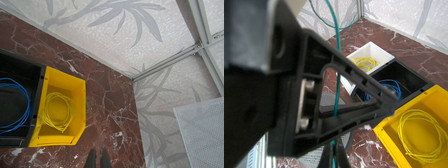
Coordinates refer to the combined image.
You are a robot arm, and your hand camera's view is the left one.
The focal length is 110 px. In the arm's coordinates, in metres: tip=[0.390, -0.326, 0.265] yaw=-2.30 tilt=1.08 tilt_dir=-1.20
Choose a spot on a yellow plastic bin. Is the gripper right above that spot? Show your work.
Yellow plastic bin: at (64, 78)
Where the gripper would land: (31, 151)
Gap right in the picture ≈ 0.032 m
Gap up in the picture ≈ 0.177 m
Picture right, in the arm's axes = (cos(yaw), sin(yaw)) = (cos(-2.30), sin(-2.30)) = (-0.666, -0.746)
Picture up, in the arm's axes = (-sin(yaw), cos(yaw)) = (0.746, -0.666)
Move = gap right × picture right + gap up × picture up = 0.032 × (-0.666, -0.746) + 0.177 × (0.746, -0.666) = (0.111, -0.142) m
New position = tip + move = (0.390, -0.326) + (0.111, -0.142) = (0.501, -0.468) m
Distance to move = √(0.111² + (-0.142)²) = 0.180 m
Lined up (within 0.02 m)? 0.180 ≥ 0.02, so no
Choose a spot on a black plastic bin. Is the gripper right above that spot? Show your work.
Black plastic bin: at (1, 65)
Where the gripper would land: (31, 151)
Gap right in the picture ≈ -0.109 m
Gap up in the picture ≈ 0.172 m
Picture right, in the arm's axes = (cos(yaw), sin(yaw)) = (cos(-2.30), sin(-2.30)) = (-0.666, -0.746)
Picture up, in the arm's axes = (-sin(yaw), cos(yaw)) = (0.746, -0.666)
Move = gap right × picture right + gap up × picture up = -0.109 × (-0.666, -0.746) + 0.172 × (0.746, -0.666) = (0.201, -0.033) m
New position = tip + move = (0.390, -0.326) + (0.201, -0.033) = (0.591, -0.359) m
Distance to move = √(0.201² + (-0.033)²) = 0.204 m
Lined up (within 0.02 m)? 0.204 ≥ 0.02, so no
